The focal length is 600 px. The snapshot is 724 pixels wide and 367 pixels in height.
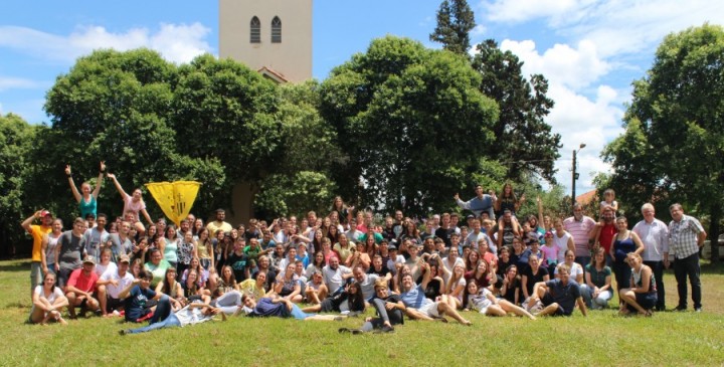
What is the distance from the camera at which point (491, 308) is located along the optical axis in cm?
1070

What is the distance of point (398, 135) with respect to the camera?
1032 inches

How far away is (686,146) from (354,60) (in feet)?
47.7

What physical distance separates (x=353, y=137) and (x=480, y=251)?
14489 mm

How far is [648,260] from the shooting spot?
36.7 ft

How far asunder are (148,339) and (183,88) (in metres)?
18.8

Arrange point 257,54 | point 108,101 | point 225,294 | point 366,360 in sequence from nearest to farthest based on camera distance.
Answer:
point 366,360 < point 225,294 < point 108,101 < point 257,54

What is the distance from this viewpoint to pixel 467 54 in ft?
126

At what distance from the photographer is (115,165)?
24516mm

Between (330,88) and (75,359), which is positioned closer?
(75,359)

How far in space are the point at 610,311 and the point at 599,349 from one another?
3.53 metres

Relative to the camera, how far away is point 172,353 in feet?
26.2

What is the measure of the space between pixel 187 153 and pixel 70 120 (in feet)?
16.4

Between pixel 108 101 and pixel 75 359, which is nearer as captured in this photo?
pixel 75 359

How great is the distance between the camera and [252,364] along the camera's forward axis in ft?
24.6

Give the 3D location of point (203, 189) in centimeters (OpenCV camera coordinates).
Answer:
(-663, 25, 2516)

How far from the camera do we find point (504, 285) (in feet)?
38.0

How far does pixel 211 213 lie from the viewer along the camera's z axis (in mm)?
28281

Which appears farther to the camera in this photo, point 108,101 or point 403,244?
point 108,101

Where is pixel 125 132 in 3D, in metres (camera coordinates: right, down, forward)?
(-9.75, -2.11, 24.73)

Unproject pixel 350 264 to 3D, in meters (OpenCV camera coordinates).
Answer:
(-0.25, 1.75, 12.92)

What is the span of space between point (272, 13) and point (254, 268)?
1147 inches

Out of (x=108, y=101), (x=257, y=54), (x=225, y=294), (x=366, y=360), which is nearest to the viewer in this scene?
(x=366, y=360)
